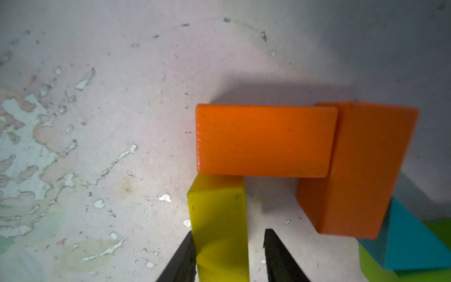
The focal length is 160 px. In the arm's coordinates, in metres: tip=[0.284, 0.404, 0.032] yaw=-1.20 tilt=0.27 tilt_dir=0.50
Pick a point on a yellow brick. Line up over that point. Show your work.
Yellow brick: pixel (219, 220)
Going straight down, the gripper lands at: (227, 234)
Gap right in the image ≈ -0.004 m
Gap up in the image ≈ 0.020 m
Image right, in the arm's axes = (cos(yaw), sin(yaw)) = (cos(-1.20), sin(-1.20)) = (0.362, -0.932)
Image up, in the arm's axes = (-sin(yaw), cos(yaw)) = (0.932, 0.362)
Move = gap right · image right + gap up · image up = -0.004 · (0.362, -0.932) + 0.020 · (0.932, 0.362) = (0.017, 0.011) m
Goal = tip + move = (0.284, 0.404) + (0.017, 0.011) = (0.301, 0.415) m
Distance to move = √(0.017² + 0.011²) = 0.02025 m
Lined up already (within 0.02 m)? 0.02025 ≥ 0.02, so no
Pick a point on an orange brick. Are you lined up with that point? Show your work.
Orange brick: pixel (263, 141)
Going straight down, the gripper lands at: (227, 234)
Gap right in the image ≈ 0.016 m
Gap up in the image ≈ 0.056 m
Image right, in the arm's axes = (cos(yaw), sin(yaw)) = (cos(-1.20), sin(-1.20)) = (0.362, -0.932)
Image up, in the arm's axes = (-sin(yaw), cos(yaw)) = (0.932, 0.362)
Move = gap right · image right + gap up · image up = 0.016 · (0.362, -0.932) + 0.056 · (0.932, 0.362) = (0.058, 0.005) m
Goal = tip + move = (0.284, 0.404) + (0.058, 0.005) = (0.342, 0.409) m
Distance to move = √(0.058² + 0.005²) = 0.058 m
Lined up (within 0.02 m)? 0.058 ≥ 0.02, so no
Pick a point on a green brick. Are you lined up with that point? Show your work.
Green brick: pixel (373, 268)
Going straight down, the gripper lands at: (227, 234)
Gap right in the image ≈ 0.094 m
Gap up in the image ≈ -0.024 m
Image right, in the arm's axes = (cos(yaw), sin(yaw)) = (cos(-1.20), sin(-1.20)) = (0.362, -0.932)
Image up, in the arm's axes = (-sin(yaw), cos(yaw)) = (0.932, 0.362)
Move = gap right · image right + gap up · image up = 0.094 · (0.362, -0.932) + (-0.024) · (0.932, 0.362) = (0.012, -0.096) m
Goal = tip + move = (0.284, 0.404) + (0.012, -0.096) = (0.296, 0.308) m
Distance to move = √(0.012² + (-0.096)²) = 0.097 m
Lined up (within 0.02 m)? 0.097 ≥ 0.02, so no
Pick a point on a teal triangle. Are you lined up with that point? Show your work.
Teal triangle: pixel (410, 239)
Going straight down, the gripper lands at: (227, 234)
Gap right in the image ≈ 0.090 m
Gap up in the image ≈ 0.011 m (as if seen from straight overhead; perspective puts the point's pixel below the landing spot)
Image right, in the arm's axes = (cos(yaw), sin(yaw)) = (cos(-1.20), sin(-1.20)) = (0.362, -0.932)
Image up, in the arm's axes = (-sin(yaw), cos(yaw)) = (0.932, 0.362)
Move = gap right · image right + gap up · image up = 0.090 · (0.362, -0.932) + 0.011 · (0.932, 0.362) = (0.043, -0.080) m
Goal = tip + move = (0.284, 0.404) + (0.043, -0.080) = (0.327, 0.324) m
Distance to move = √(0.043² + (-0.080)²) = 0.091 m
Lined up (within 0.02 m)? 0.091 ≥ 0.02, so no
